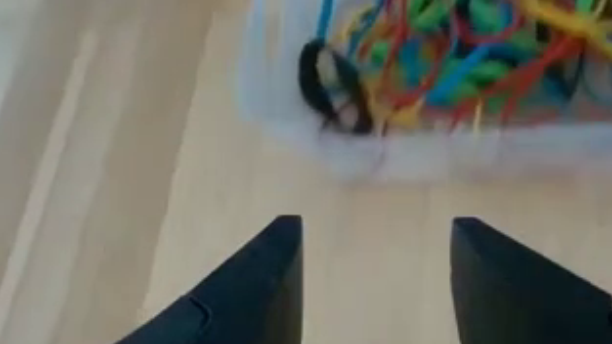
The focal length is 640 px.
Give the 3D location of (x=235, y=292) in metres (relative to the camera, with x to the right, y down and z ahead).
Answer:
(-0.008, 0.014, 0.076)

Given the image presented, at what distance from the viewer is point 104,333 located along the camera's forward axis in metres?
0.325

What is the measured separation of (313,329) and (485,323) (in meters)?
0.213

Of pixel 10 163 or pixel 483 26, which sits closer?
pixel 483 26

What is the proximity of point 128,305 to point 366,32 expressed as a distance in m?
0.187

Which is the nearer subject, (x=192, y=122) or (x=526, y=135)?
(x=526, y=135)

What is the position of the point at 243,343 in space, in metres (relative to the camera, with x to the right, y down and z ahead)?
(-0.006, 0.017, 0.065)

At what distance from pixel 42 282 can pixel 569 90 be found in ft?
0.949

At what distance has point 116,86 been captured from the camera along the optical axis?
0.386 metres

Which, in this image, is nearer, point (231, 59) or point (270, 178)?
point (270, 178)

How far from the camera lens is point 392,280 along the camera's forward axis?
0.960ft

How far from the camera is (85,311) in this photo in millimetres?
333

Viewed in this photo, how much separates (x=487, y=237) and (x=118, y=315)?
269 millimetres

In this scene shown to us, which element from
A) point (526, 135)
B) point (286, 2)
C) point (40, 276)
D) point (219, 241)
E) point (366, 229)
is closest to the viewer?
point (526, 135)

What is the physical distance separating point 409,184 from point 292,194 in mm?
60

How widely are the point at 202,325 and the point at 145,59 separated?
34.3 cm

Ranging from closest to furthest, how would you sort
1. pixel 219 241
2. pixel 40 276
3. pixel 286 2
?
pixel 219 241
pixel 40 276
pixel 286 2

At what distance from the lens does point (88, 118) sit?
15.06 inches

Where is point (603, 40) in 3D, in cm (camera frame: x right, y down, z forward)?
(12.7, -5.7, 27.0)

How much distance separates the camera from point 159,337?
6.6 cm

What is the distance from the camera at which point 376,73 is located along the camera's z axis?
0.315 metres

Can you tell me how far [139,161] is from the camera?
359 millimetres

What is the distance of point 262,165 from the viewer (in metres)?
0.335
